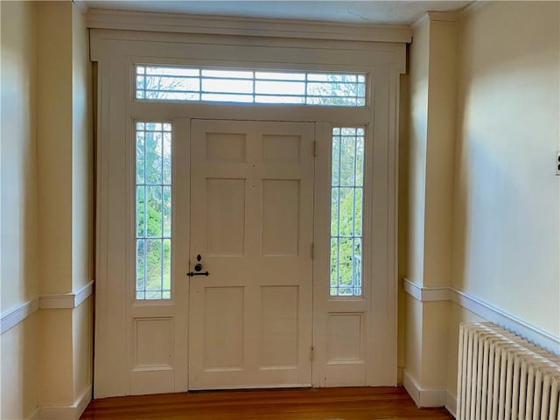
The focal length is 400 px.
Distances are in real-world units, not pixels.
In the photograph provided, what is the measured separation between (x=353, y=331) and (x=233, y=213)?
1.22 meters

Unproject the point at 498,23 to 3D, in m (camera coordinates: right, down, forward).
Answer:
(1.20, -1.03, 2.18)

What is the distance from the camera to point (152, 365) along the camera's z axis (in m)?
2.75

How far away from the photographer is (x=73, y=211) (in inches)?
93.0

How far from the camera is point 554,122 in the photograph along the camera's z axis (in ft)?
5.81

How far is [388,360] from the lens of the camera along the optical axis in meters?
2.89

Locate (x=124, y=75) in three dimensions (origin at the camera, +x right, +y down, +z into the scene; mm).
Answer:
(-1031, -891, 2625)

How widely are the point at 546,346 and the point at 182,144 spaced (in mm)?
2330

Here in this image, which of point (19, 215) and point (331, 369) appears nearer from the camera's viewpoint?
point (19, 215)

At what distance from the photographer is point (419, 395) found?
263cm

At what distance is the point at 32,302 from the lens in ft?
7.37

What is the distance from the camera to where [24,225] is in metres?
2.17

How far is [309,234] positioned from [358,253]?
39 cm

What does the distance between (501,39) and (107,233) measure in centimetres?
264

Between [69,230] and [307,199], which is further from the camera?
[307,199]

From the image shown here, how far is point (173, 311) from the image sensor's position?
9.00ft

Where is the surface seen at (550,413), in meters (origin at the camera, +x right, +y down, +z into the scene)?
(1.04, 0.78, 1.52)

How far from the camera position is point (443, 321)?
2639mm

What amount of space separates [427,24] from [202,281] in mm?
2257

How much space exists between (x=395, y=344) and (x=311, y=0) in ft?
7.81

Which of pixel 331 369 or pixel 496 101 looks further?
pixel 331 369
